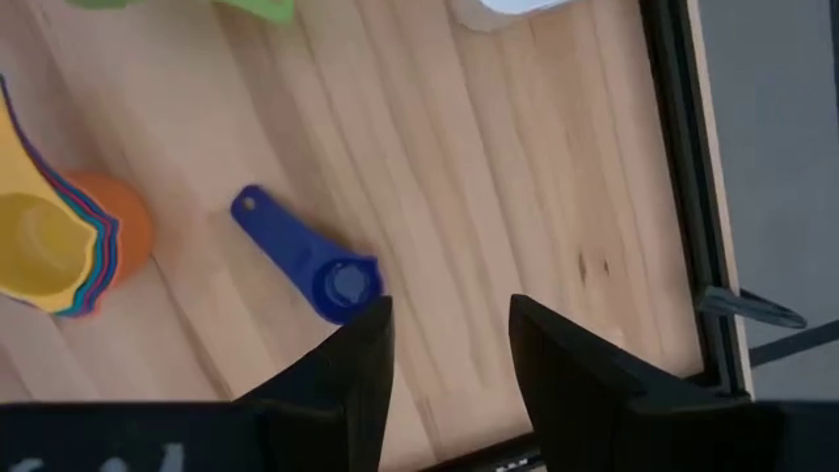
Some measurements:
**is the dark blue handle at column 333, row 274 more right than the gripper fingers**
nope

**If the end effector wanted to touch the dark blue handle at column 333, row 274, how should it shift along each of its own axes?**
left by 69mm, then down by 77mm, then forward by 182mm

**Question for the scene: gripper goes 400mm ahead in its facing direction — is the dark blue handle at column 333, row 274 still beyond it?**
nope

